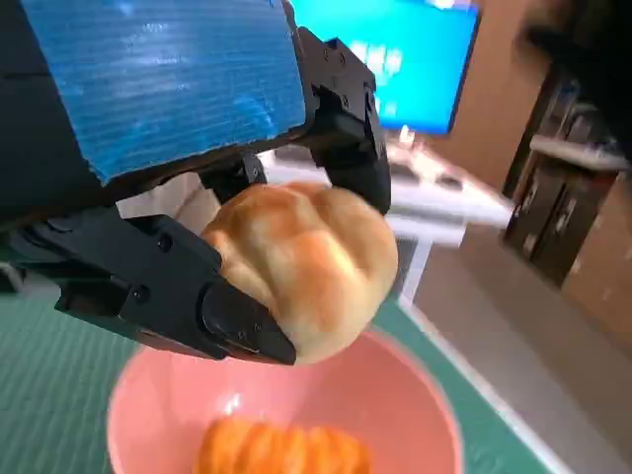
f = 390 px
How much distance separates the camera from the spot at pixel (418, 326)? Roughly is fine.
48 cm
Does the camera see the bowl seen at (415, 396) from a shorter distance than the spot at pixel (491, 172)?
yes
What is the depth value of the spot at pixel (445, 417)? Roughly is fine.
22 cm
Depth to the spot at pixel (497, 150), please. Roughly is fine.
268 cm
What depth does the camera see the spot at pixel (302, 392) at? Roughly is fine.
29 cm
The spot at pixel (494, 28) — depth? Roughly is fine.
245 cm
What is the depth value of the spot at pixel (490, 118)? Roughly is fine.
261 cm
